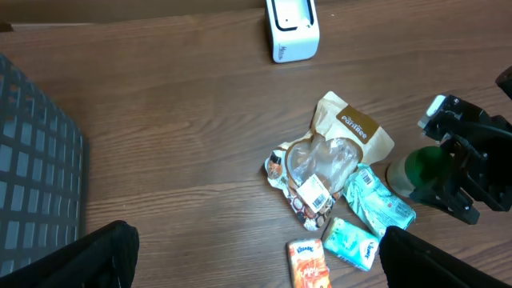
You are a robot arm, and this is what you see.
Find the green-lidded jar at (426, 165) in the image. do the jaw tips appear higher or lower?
lower

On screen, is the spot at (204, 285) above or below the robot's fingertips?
below

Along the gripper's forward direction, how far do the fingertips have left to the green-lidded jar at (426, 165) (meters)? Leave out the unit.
0.253

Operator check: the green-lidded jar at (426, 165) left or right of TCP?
right

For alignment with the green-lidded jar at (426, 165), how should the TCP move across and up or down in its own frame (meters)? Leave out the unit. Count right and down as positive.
0.246, 0.119

